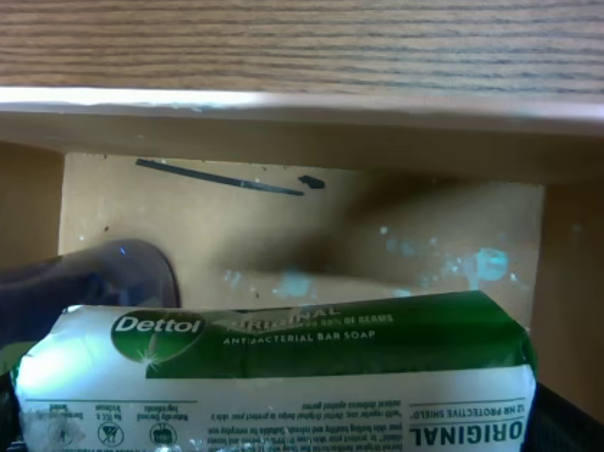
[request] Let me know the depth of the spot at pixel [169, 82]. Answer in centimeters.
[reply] 18.3 centimeters
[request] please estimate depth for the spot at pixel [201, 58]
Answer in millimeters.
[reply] 181 millimeters
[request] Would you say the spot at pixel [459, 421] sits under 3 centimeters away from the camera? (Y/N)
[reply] N
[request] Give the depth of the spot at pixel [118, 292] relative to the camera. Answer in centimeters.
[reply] 14.5 centimeters
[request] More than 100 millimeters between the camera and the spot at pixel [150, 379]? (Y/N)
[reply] N
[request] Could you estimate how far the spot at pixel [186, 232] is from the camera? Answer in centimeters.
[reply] 18.1 centimeters
